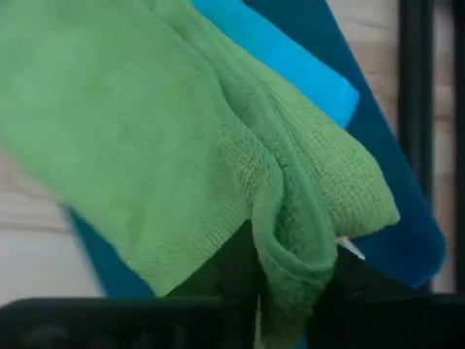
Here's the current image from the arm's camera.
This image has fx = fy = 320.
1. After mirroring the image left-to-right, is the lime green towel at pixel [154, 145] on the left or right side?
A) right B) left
A
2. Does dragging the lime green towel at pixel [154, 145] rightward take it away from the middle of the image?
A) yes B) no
B
